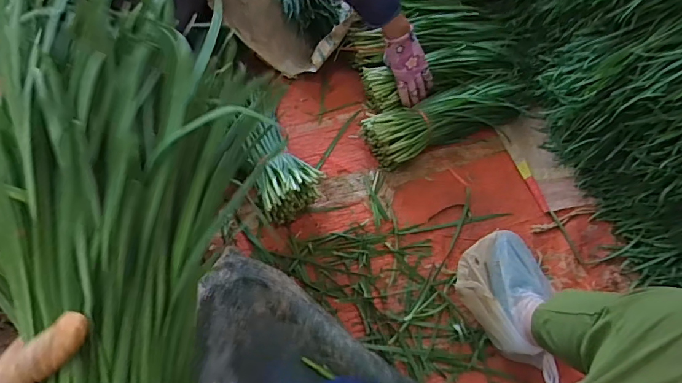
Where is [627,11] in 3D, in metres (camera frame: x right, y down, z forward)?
(0.571, -0.360, 0.886)

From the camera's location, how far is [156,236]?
0.972 feet

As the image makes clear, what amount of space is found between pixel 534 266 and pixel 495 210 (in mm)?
150

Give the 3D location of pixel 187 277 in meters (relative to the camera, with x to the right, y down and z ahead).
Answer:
(-0.105, 0.059, 0.304)

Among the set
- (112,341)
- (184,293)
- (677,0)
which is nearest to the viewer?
(112,341)

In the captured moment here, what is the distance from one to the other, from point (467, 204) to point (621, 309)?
0.464 m

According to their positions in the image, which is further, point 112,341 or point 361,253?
point 361,253

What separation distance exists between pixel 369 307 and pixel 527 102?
654 millimetres

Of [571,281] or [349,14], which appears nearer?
[571,281]

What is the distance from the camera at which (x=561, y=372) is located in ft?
2.412

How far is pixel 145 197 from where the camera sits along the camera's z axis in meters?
0.293

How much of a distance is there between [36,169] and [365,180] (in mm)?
744

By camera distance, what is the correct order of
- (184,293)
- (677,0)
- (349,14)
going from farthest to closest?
(349,14) → (677,0) → (184,293)

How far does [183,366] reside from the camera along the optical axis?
29.9cm

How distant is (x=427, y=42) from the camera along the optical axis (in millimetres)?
1083

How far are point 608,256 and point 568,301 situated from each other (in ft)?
1.196

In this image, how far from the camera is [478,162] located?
101.0cm

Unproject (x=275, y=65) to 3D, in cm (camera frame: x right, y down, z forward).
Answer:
(-16.7, -32.3, 113.5)

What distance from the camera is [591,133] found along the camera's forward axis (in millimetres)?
934

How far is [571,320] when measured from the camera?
1.958 feet

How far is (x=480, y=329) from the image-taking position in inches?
32.18

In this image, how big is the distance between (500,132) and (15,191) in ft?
3.171

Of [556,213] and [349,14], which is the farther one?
[349,14]
